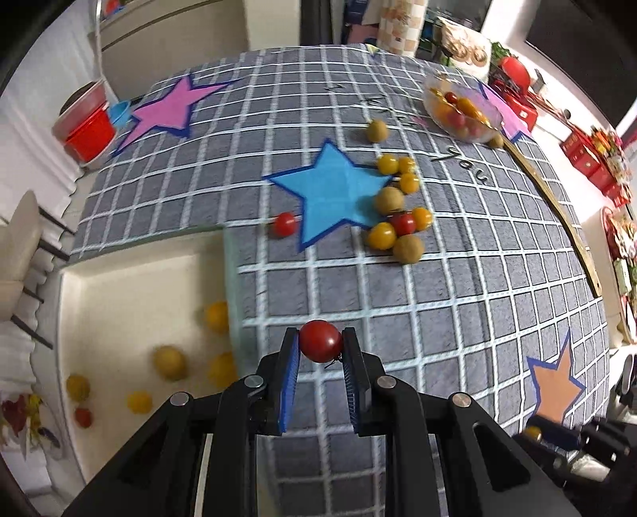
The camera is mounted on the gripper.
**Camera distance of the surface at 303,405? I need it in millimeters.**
Approx. 161 millimeters

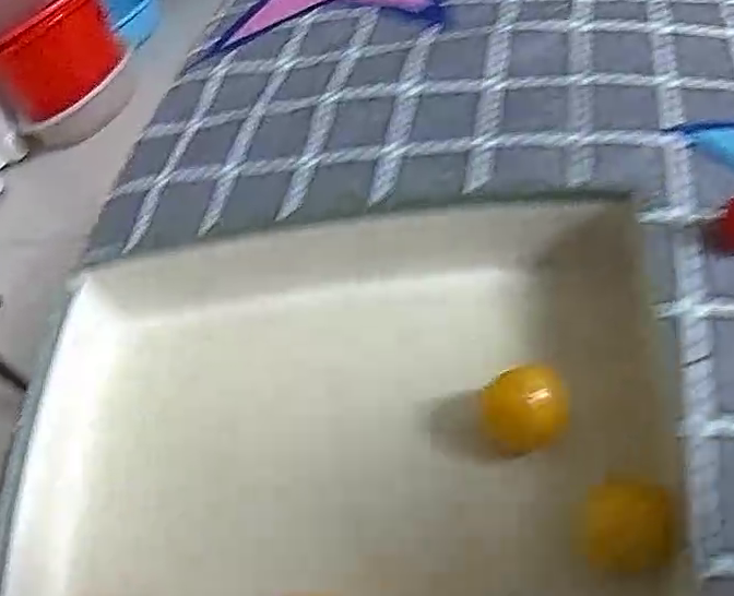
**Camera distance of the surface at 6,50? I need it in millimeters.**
Approx. 1320 millimeters

